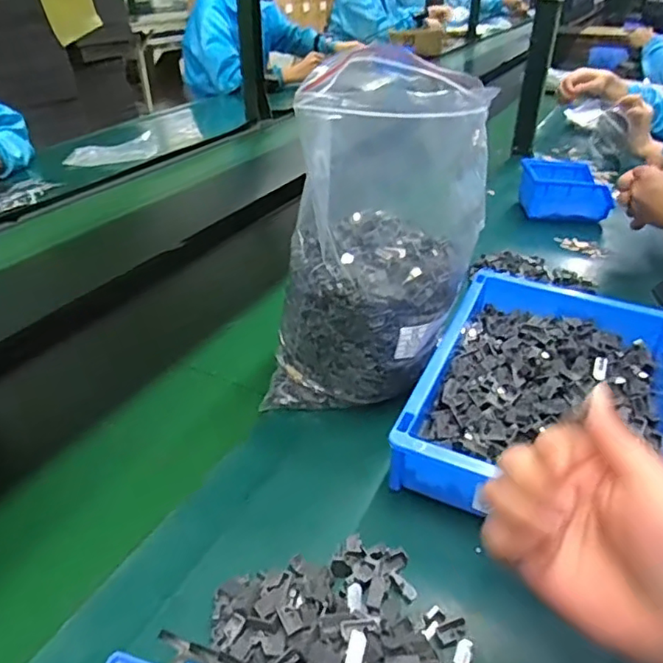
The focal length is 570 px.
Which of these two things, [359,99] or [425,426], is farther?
[425,426]

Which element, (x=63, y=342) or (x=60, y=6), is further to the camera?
(x=60, y=6)

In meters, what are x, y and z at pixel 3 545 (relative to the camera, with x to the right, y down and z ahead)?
(-0.251, 0.163, 0.436)

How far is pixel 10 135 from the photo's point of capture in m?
1.223

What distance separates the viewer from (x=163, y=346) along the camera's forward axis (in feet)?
2.480

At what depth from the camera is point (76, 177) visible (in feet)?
4.182

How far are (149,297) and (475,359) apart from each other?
16.81 inches

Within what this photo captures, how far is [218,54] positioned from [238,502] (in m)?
1.906

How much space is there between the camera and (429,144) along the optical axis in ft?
1.814

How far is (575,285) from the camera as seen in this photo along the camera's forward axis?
2.514ft

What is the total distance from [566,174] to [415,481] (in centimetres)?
76.0

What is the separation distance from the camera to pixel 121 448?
514 millimetres

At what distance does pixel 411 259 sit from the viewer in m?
0.511

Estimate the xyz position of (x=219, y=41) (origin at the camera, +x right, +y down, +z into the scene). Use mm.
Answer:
(-388, -1001, 1973)

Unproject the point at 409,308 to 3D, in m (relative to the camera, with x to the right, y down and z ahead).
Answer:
(0.066, -0.019, 0.479)

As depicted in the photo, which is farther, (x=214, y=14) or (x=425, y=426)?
(x=214, y=14)

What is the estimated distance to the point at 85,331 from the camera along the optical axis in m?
0.694

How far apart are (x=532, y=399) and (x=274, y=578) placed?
0.266 meters

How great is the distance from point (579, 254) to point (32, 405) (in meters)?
0.780

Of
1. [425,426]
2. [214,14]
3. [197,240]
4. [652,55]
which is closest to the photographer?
[425,426]

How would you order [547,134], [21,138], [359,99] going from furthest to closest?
[547,134] → [21,138] → [359,99]

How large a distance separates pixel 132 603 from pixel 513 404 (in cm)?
33.7

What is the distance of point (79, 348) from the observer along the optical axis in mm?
691
